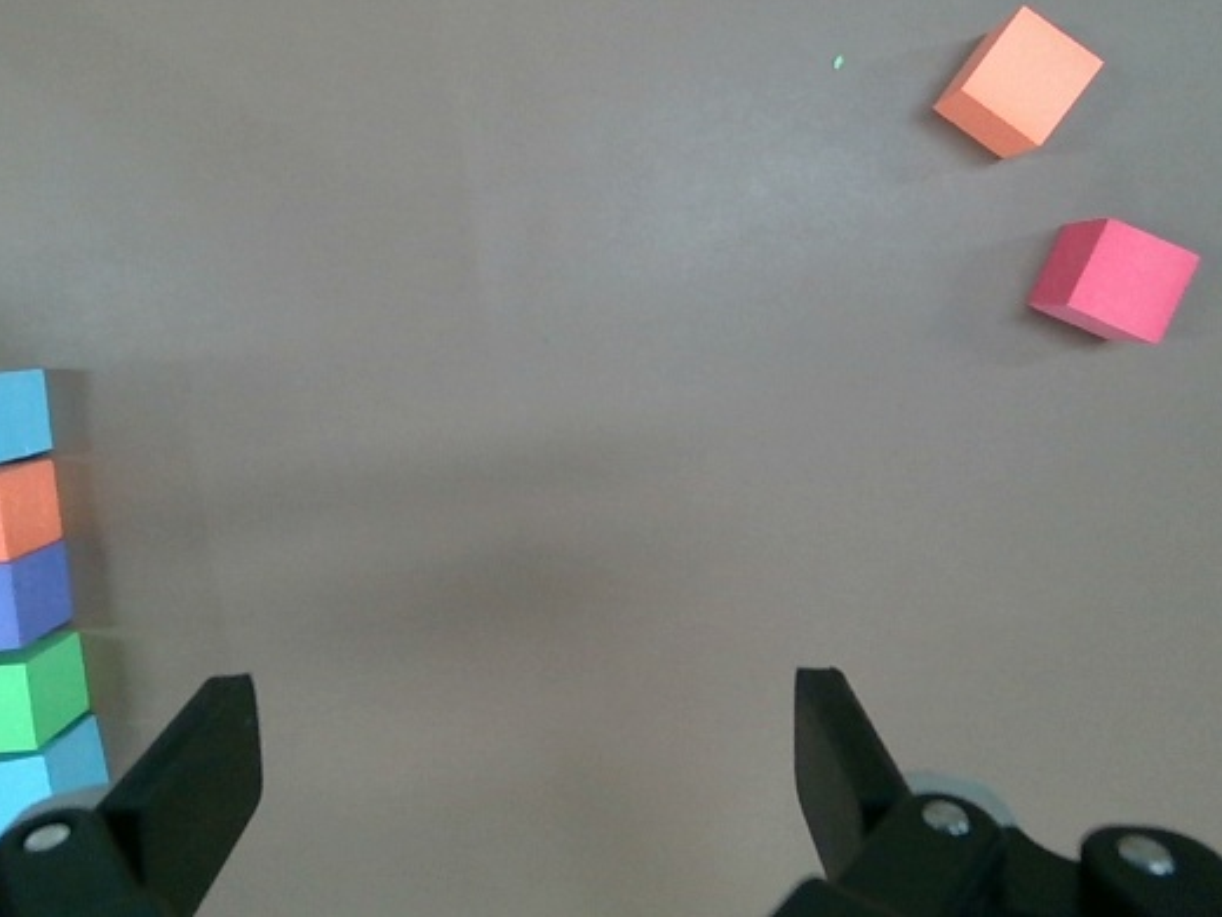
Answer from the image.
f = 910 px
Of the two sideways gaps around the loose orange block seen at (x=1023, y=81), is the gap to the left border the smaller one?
no
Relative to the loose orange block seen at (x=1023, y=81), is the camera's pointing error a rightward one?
no
